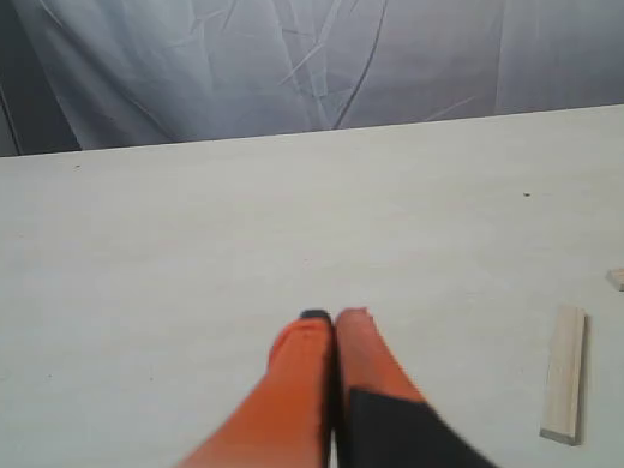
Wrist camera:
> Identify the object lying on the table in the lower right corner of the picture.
It is a flat, pale wooden stick.
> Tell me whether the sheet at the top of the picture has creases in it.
Yes, it has creases.
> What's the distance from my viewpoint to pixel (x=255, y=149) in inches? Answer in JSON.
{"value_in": 25.7}
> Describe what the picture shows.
Orange and black gripper fingers reach over a mostly empty off-white table with pale wooden pieces at the right and a creased grey sheet behind it.
